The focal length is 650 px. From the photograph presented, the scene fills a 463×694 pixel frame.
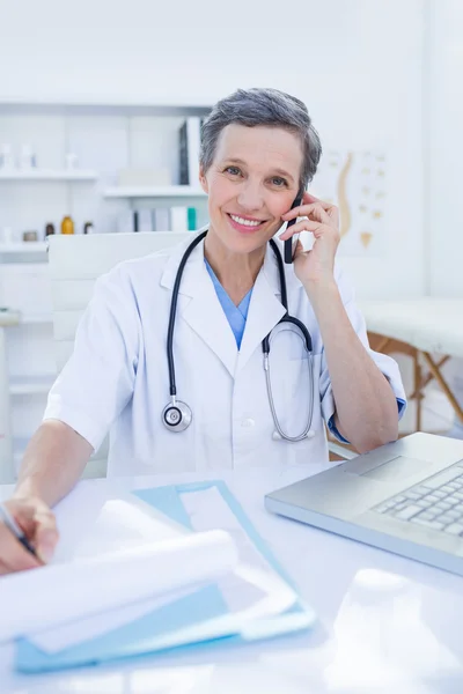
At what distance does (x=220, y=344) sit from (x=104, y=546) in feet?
2.06

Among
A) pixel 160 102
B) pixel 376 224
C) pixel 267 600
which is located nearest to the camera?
pixel 267 600

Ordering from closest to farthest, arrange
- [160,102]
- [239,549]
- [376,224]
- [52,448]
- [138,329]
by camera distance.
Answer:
[239,549]
[52,448]
[138,329]
[160,102]
[376,224]

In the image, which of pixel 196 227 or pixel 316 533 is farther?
pixel 196 227

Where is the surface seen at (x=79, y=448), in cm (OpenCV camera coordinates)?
(-22, 15, 96)

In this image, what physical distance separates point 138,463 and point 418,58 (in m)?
3.36

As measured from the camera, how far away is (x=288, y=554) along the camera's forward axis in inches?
25.4

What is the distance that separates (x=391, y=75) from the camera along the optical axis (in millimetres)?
3688

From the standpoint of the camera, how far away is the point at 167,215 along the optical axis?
3102mm

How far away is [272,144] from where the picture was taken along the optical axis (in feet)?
3.92

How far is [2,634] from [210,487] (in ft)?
1.20

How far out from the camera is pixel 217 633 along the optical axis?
0.49 metres

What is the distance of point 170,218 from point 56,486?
8.00 ft

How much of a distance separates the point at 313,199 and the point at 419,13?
9.77 ft

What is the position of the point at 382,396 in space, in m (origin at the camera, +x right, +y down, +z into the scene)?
(0.26, 0.09, 1.14)

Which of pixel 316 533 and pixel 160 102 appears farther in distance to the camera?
pixel 160 102

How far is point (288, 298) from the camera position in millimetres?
1339

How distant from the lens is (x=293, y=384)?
1247mm

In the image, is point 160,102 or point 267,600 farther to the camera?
point 160,102

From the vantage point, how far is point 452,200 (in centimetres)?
365

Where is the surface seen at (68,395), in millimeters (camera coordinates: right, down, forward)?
(-255, 75, 1020)

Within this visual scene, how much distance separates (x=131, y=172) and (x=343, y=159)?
1.25 m

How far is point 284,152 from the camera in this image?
1.21 meters
